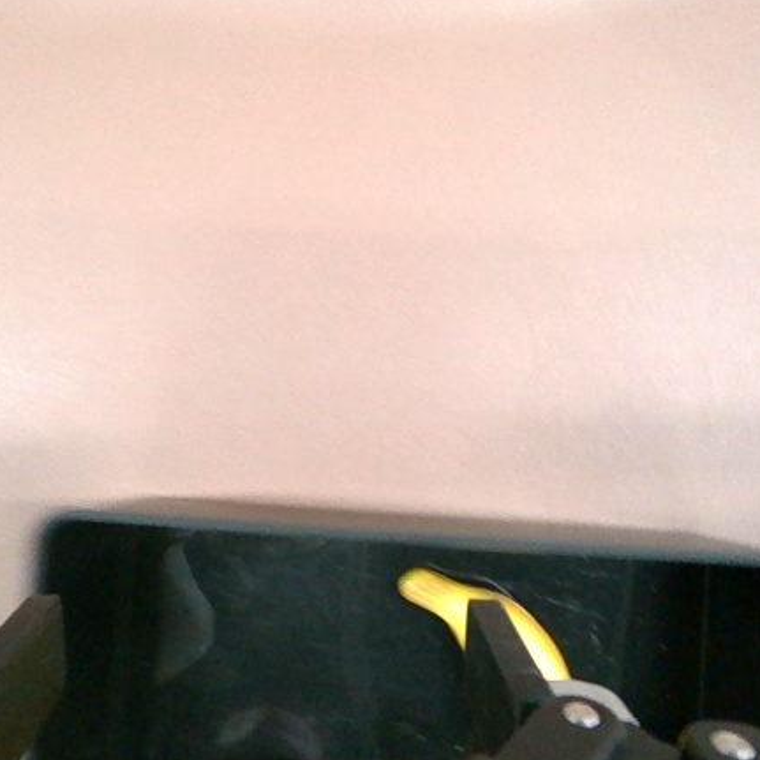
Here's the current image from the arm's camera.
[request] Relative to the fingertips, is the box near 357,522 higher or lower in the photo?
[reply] higher
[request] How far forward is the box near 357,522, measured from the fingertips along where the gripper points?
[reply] 18.4 cm
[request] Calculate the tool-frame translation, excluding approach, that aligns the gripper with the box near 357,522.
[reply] right: 3.5 cm, down: 2.8 cm
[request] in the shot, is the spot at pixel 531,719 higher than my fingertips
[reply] no
